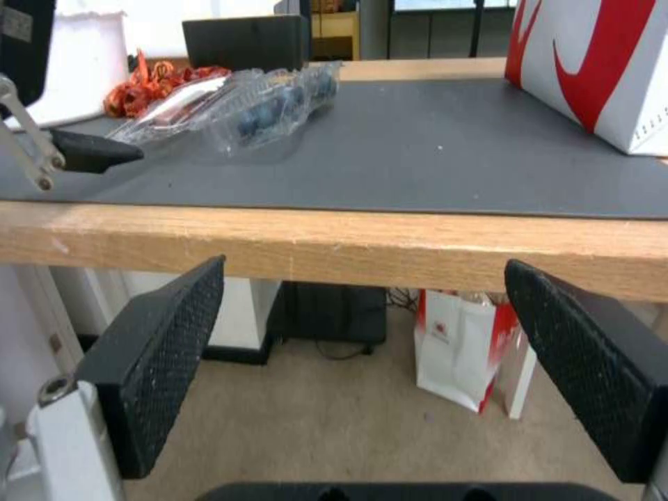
Query: Depth to the container at (257, 104), please. Answer in inches.
Result: 13 inches.
Query: Does the gap between the lens and the spot at pixel (312, 373) exceed 30 inches?
Result: Yep.
Query: Distance from the container at (257, 104) to the spot at pixel (571, 424)? Answer in inches.
Result: 45 inches.
Query: what's the real distance the spot at pixel (264, 403) to the spot at pixel (437, 399)
Answer in inches.
Result: 22 inches.
Query: The spot at pixel (571, 424) is how far from the camera? Answer in inches.
Result: 39 inches.
